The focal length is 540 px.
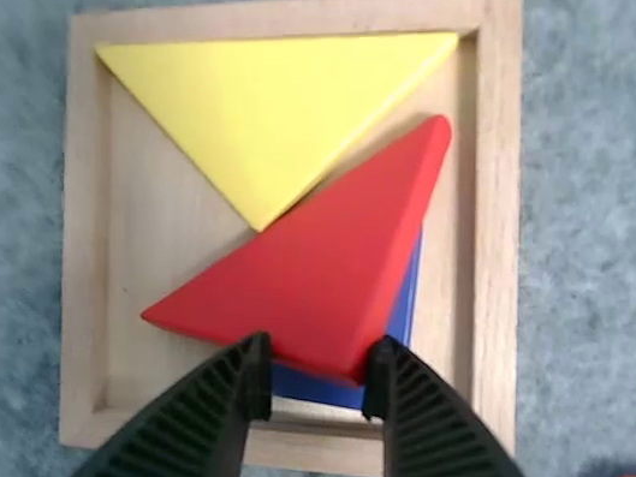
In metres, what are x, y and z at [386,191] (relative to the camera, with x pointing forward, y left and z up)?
(0.128, -0.016, 0.011)

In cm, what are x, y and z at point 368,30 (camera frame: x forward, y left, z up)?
(13.9, -1.3, 5.3)

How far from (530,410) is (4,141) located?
0.555 feet

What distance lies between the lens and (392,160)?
0.436ft

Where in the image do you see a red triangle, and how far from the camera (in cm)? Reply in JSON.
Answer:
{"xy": [314, 272], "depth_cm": 12.6}

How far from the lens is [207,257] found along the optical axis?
152 millimetres

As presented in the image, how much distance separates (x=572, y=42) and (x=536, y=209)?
1.68 inches

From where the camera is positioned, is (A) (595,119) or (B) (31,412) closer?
(A) (595,119)

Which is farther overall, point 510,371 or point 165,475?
point 510,371

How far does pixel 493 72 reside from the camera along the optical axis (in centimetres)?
13.7

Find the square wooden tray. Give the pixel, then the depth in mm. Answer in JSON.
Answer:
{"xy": [85, 201], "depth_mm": 153}

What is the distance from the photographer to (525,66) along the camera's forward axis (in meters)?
0.140

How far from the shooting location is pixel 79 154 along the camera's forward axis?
154mm

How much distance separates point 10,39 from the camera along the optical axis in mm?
167

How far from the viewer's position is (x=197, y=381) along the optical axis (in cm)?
10.0

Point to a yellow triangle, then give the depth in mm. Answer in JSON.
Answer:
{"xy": [278, 105], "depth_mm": 143}

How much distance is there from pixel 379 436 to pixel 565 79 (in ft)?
0.334

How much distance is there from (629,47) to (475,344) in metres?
0.082

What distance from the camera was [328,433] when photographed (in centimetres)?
14.0
